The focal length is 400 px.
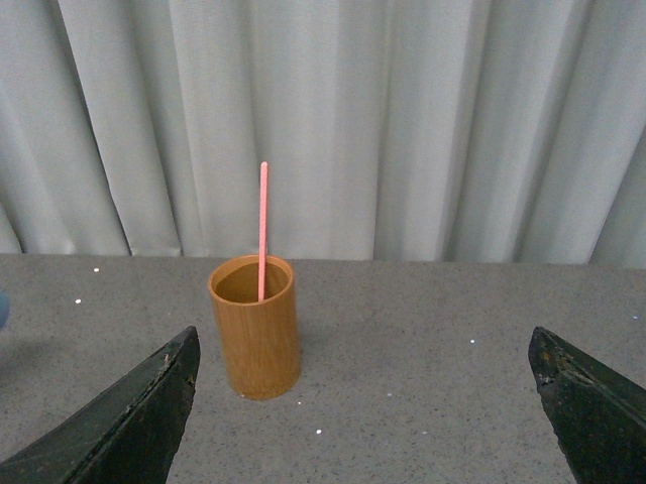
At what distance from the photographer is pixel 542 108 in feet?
1.741

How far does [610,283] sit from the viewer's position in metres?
0.596

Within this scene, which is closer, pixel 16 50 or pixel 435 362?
pixel 435 362

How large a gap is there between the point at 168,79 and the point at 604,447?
1.949ft

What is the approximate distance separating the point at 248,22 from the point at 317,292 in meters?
0.365

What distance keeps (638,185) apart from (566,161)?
0.394 feet

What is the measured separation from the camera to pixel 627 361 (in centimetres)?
46.5

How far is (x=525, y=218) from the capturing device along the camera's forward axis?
0.645 m

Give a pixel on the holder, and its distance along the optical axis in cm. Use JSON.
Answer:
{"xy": [257, 334], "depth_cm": 36.9}

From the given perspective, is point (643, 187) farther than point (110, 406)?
Yes

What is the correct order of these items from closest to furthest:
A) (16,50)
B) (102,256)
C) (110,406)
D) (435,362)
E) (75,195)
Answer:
(110,406)
(435,362)
(16,50)
(75,195)
(102,256)

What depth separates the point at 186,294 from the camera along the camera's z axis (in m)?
0.572

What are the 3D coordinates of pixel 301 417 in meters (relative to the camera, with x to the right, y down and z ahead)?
(-0.022, 0.172, 0.402)

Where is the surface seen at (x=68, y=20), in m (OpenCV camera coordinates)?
(-0.297, -0.264, 0.464)

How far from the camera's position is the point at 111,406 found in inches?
2.79

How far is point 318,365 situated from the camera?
0.461 meters

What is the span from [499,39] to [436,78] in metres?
0.099

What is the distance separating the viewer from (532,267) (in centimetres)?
63.7
